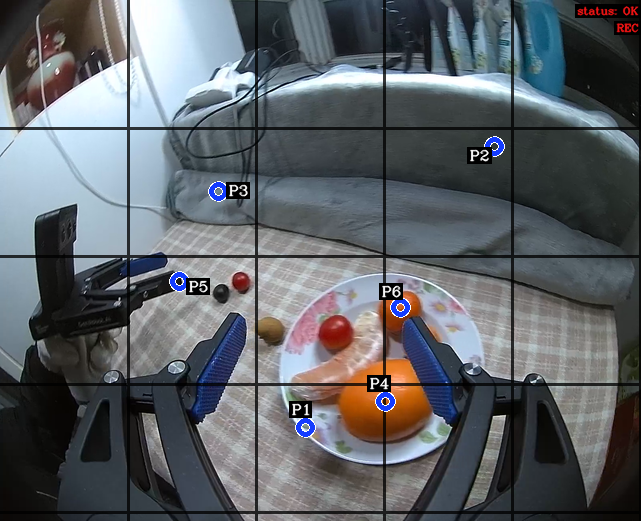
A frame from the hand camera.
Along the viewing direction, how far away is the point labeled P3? around 42.8 cm
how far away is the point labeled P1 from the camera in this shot around 16.0 cm
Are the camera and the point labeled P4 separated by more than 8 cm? yes
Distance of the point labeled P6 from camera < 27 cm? yes
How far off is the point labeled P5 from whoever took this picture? around 20.2 cm
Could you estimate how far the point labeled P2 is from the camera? around 19.9 cm
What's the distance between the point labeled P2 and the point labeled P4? around 26.2 cm
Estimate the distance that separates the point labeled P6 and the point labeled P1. around 12.9 cm
